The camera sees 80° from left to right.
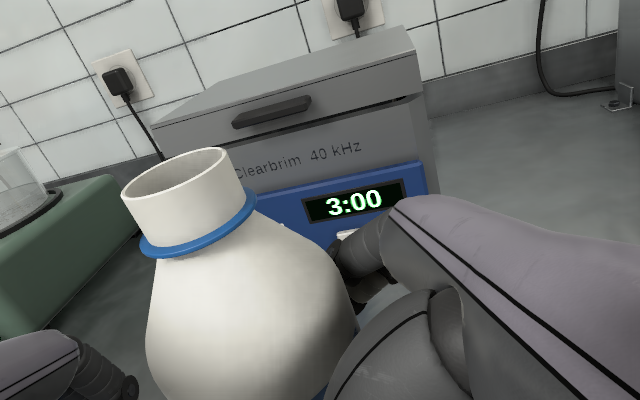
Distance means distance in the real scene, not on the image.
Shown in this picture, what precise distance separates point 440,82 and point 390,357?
585 mm

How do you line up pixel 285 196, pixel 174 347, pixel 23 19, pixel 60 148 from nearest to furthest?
pixel 174 347 < pixel 285 196 < pixel 23 19 < pixel 60 148

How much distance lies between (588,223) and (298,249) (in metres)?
0.29

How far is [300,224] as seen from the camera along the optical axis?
334mm

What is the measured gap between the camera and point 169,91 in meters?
0.66

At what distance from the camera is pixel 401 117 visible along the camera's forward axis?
285 millimetres

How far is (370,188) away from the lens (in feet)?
1.00

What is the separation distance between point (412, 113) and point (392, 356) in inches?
9.38

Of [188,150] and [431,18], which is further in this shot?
[431,18]

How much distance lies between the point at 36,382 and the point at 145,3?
1.995 feet

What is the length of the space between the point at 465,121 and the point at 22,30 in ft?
2.44

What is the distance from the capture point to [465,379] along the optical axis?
68 millimetres

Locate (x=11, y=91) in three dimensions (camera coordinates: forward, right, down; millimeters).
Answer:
(704, -570, -201)

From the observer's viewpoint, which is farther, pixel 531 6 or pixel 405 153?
pixel 531 6

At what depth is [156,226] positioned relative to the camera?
0.10 metres

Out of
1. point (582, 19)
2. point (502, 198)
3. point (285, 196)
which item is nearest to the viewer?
point (285, 196)

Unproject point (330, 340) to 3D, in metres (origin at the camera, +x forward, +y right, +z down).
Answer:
(0.117, 0.003, 0.043)

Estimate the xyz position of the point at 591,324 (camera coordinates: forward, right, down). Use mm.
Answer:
(49, 35, 16)

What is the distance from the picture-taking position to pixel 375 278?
17.8cm

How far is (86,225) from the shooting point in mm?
476

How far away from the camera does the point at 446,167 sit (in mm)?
463

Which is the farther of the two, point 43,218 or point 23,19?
point 23,19

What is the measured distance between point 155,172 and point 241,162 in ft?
0.66
